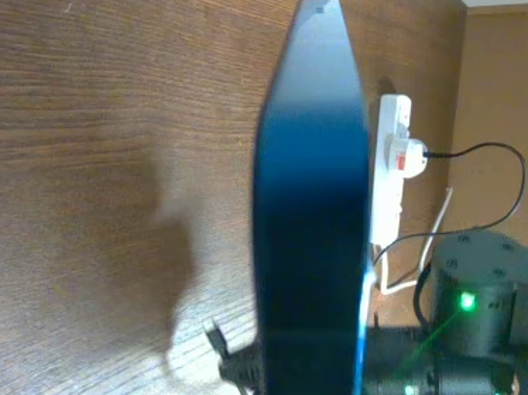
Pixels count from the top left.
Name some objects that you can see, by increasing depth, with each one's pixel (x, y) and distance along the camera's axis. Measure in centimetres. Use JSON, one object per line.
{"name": "white power plug", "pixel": [405, 157], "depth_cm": 59.0}
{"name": "white power strip", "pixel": [394, 113], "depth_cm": 60.3}

